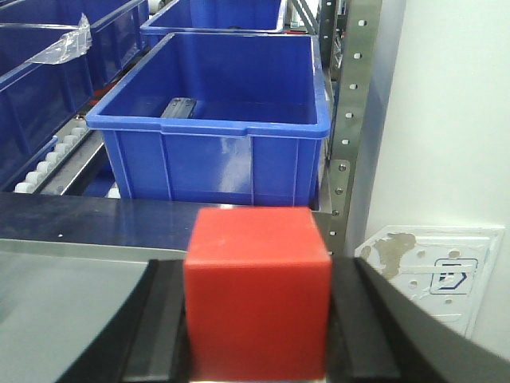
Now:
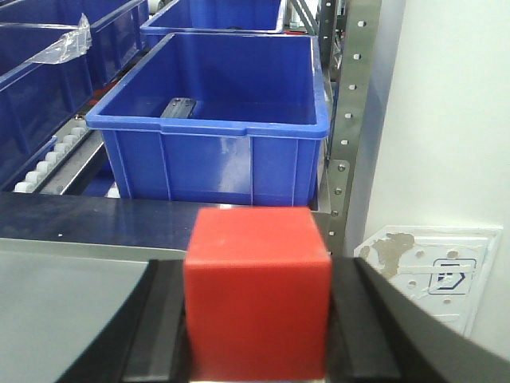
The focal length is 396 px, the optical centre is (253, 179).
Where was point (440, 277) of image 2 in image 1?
[441, 277]
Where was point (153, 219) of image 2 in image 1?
[153, 219]
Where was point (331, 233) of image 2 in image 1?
[332, 233]
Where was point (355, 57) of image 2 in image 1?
[356, 56]
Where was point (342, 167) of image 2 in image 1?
[343, 166]
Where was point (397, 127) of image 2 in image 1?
[398, 126]
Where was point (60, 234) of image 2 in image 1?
[60, 235]
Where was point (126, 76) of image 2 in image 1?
[126, 76]
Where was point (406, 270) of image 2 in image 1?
[408, 270]
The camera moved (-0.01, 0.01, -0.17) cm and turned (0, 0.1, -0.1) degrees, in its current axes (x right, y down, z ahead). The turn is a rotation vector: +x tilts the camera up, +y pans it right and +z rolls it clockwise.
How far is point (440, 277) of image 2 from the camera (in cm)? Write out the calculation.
Same point in image 1: (441, 277)
Lens distortion: small
With the camera's turn undone = (441, 277) rotated by (0, -0.1, 0.1) degrees = (440, 277)
Shift in x = 440 - 440 = 0 px, too small to triangulate
Depth ≈ 89.6 cm
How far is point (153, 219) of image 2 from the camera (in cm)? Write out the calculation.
Same point in image 1: (153, 219)
Lens distortion: small
With the camera's turn undone = (153, 219) rotated by (0, -0.1, 0.1) degrees = (152, 219)
Shift in x = 152 - 153 = -1 px, too small to triangulate
Depth ≈ 58.9 cm
